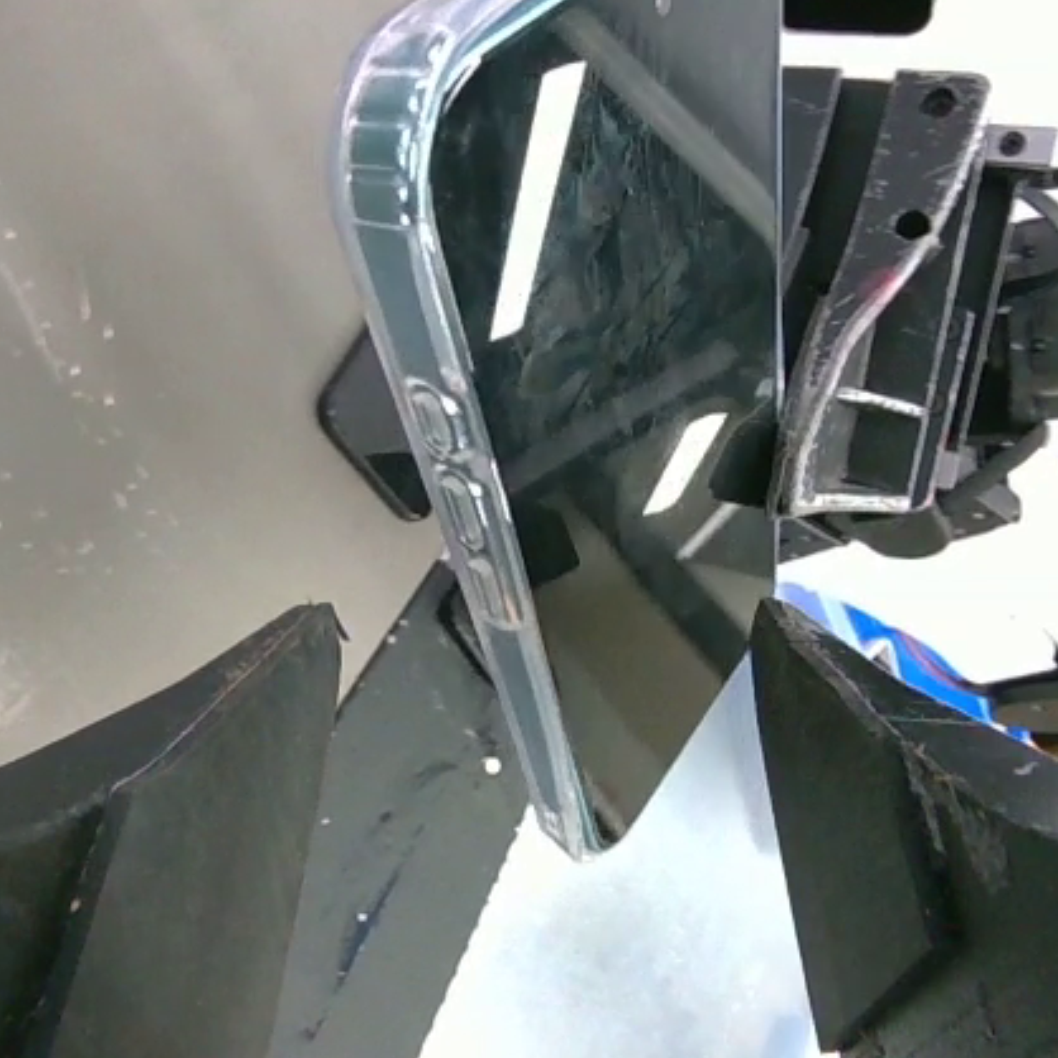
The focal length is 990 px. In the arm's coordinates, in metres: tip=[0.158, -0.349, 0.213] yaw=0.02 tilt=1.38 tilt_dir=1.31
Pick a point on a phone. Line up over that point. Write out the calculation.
Phone: pixel (558, 163)
Where the gripper would land: (540, 627)
Gap right in the picture ≈ -0.046 m
Gap up in the picture ≈ 0.038 m
Picture right, in the arm's axes = (cos(yaw), sin(yaw)) = (cos(0.02), sin(0.02)) = (1.000, 0.020)
Picture up, in the arm's axes = (-sin(yaw), cos(yaw)) = (-0.020, 1.000)
Move = gap right * picture right + gap up * picture up = -0.046 * (1.000, 0.020) + 0.038 * (-0.020, 1.000) = (-0.047, 0.037) m
Goal = tip + move = (0.158, -0.349) + (-0.047, 0.037) = (0.111, -0.312) m
Distance to move = sqrt((-0.047)^2 + 0.037^2) = 0.060 m
Already lined up (within 0.02 m)? 0.060 >= 0.02, so no
